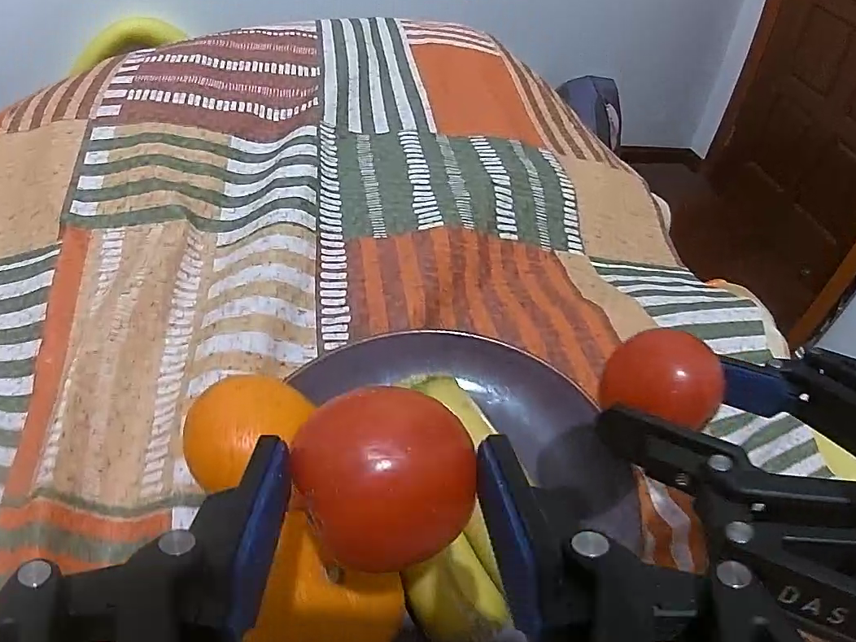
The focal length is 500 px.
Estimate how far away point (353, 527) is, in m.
0.107
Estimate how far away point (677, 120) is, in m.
1.718
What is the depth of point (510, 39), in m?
1.252
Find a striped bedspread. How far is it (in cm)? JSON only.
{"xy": [183, 216], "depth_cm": 31.4}
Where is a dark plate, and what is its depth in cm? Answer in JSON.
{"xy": [527, 399], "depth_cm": 24.7}
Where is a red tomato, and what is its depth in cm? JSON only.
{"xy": [382, 462], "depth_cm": 10.8}
